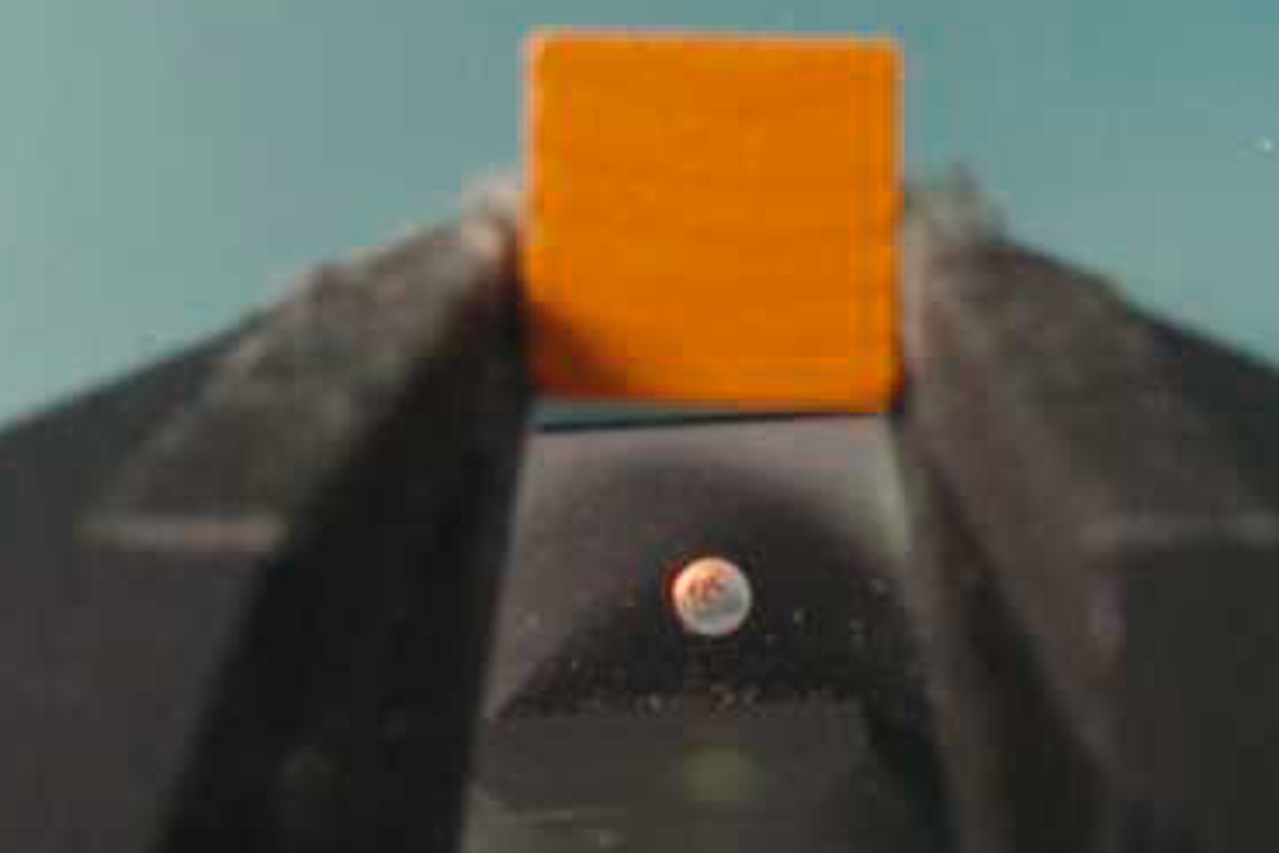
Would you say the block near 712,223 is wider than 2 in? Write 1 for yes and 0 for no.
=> 0
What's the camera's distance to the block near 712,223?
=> 14.9 cm
